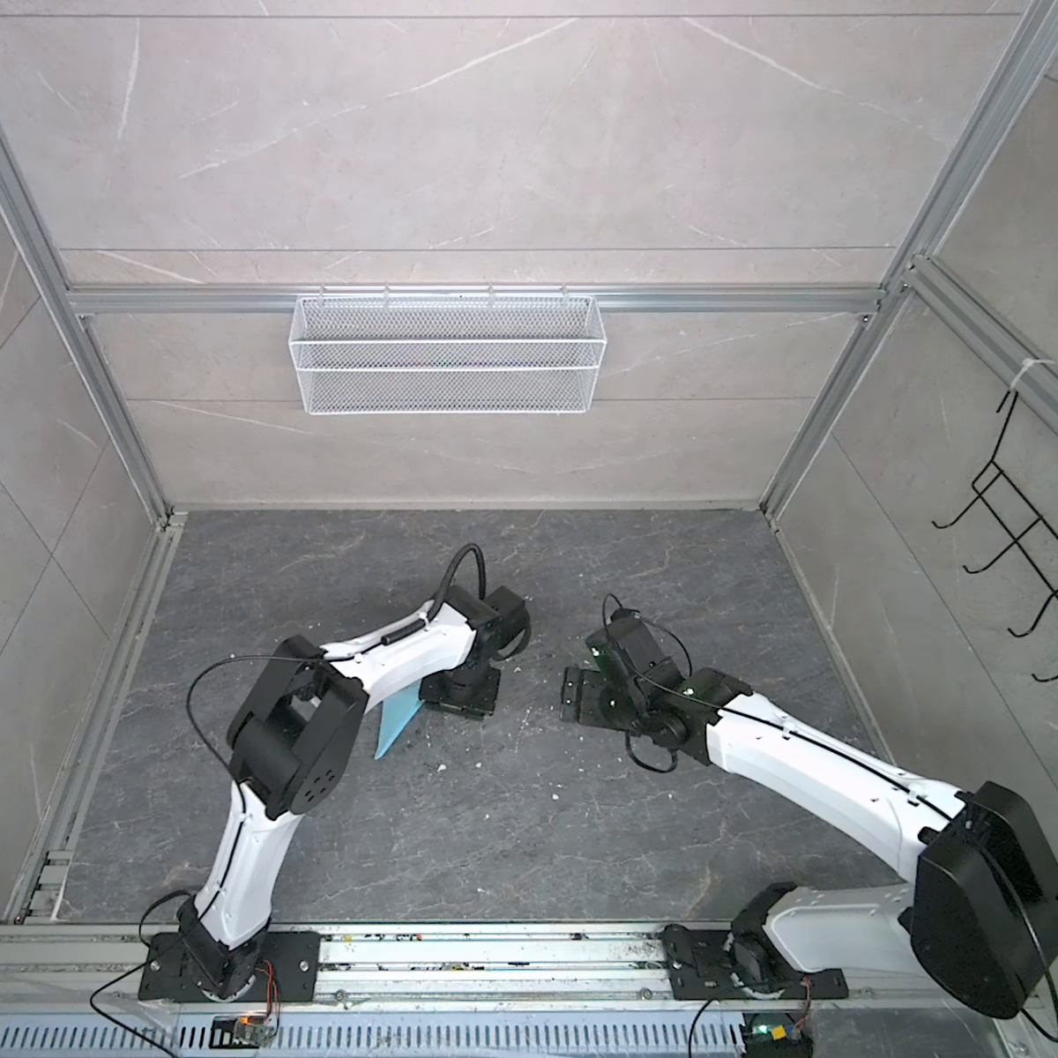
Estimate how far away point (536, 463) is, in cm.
120.1
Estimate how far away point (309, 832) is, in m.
0.850
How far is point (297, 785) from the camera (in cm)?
52.3
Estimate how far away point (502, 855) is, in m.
0.832
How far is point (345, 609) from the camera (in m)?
1.086
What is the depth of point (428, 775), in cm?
89.9
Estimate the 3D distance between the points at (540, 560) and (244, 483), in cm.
57.9
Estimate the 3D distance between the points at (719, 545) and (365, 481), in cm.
67.2
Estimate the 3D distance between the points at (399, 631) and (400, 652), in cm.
2.0
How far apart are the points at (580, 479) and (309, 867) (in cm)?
81.0
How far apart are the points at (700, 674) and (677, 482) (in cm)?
69.6
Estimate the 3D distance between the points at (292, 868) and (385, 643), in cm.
42.3
